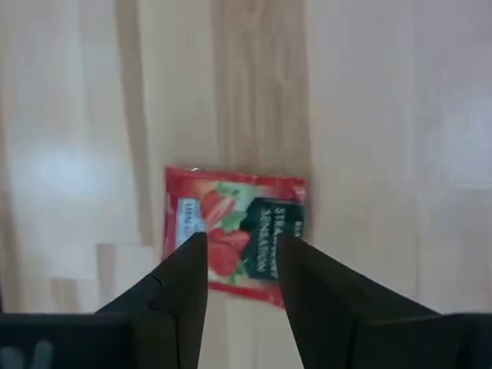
Question: aligned with the sachet at (234, 231) within 1 centimetre? Return a boolean.
Answer: false

Question: How far ahead along the tool axis is the sachet at (234, 231) from the TCP? Use centimeters. Just the number.
Answer: 5.0

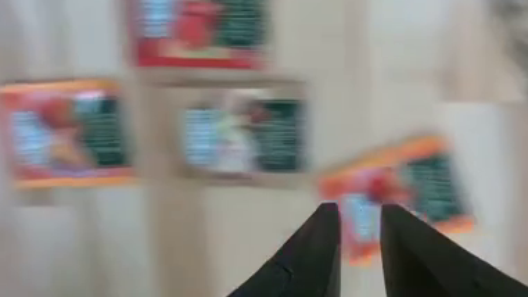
Question: aligned with the pale beige sachet at (244, 135) within 4.4 centimetres? Return a boolean.
Answer: false

Question: How far ahead along the tool axis is the pale beige sachet at (244, 135) from the TCP? Use centimeters. Just the number.
Answer: 15.2

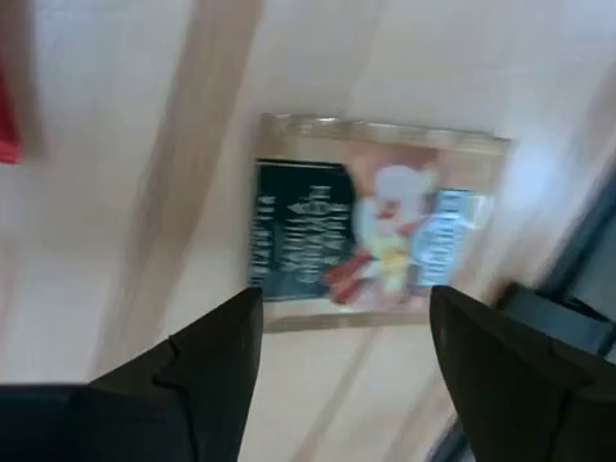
Question: aligned with the pale beige tea sachet at (367, 227) within 3.8 centimetres? Return a boolean.
Answer: true

Question: How far ahead along the tool axis is the pale beige tea sachet at (367, 227) from the TCP? Use centimeters. Just the number.
Answer: 2.5

